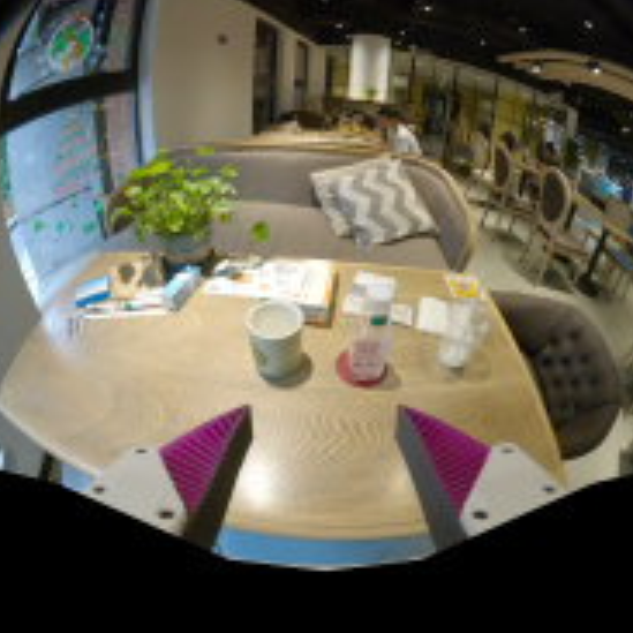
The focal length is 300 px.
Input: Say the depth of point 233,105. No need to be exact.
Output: The depth is 96 inches.
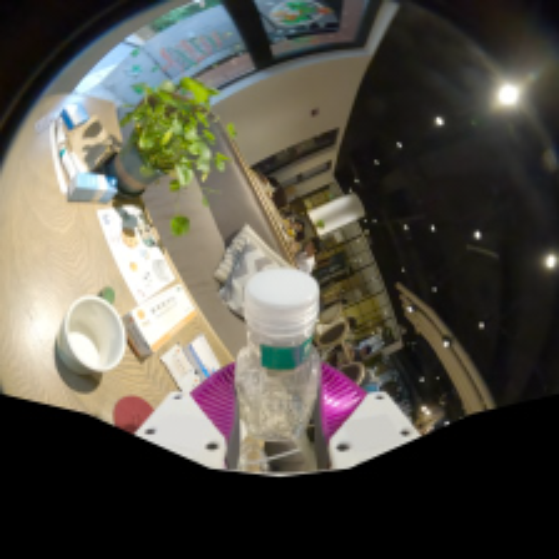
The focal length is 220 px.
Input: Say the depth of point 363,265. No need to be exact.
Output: The depth is 223 inches.
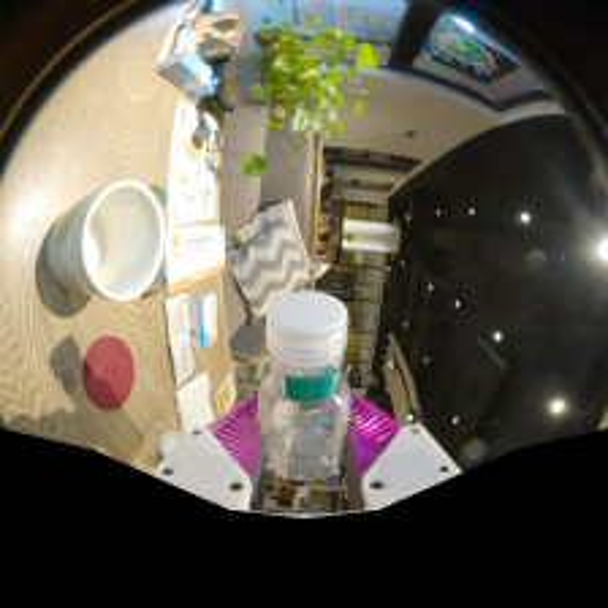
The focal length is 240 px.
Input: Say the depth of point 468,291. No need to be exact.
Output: The depth is 109 inches.
